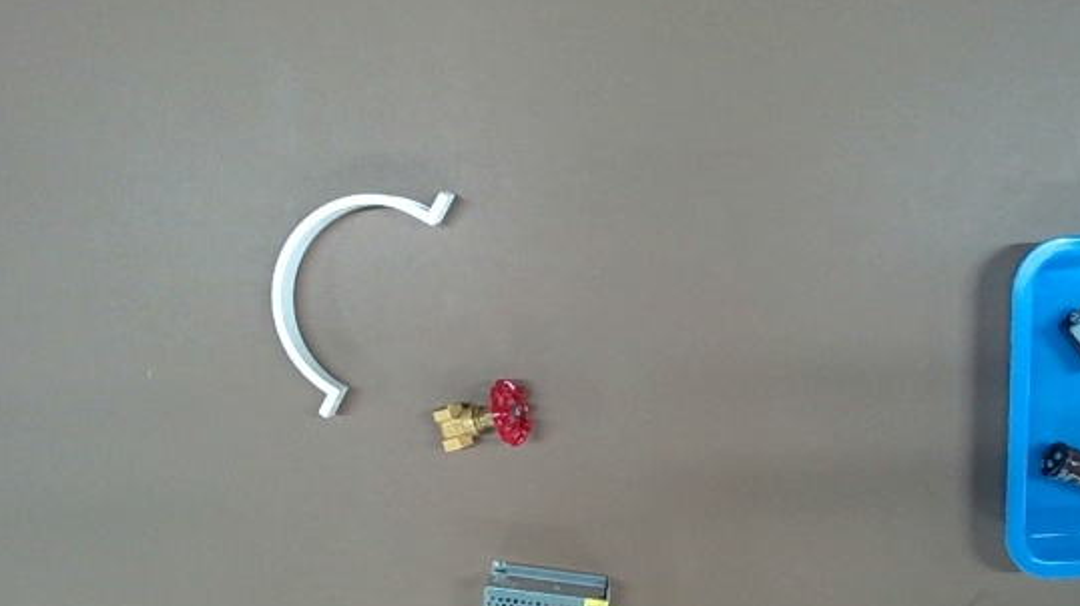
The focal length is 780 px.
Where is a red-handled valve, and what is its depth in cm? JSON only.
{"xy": [462, 420], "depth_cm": 60.7}
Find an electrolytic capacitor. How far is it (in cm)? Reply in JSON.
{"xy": [1064, 464], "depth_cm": 59.3}
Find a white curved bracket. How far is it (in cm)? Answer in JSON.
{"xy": [426, 213], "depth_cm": 58.1}
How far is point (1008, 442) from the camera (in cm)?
59.2
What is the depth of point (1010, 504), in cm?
59.6
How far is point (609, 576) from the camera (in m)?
0.65
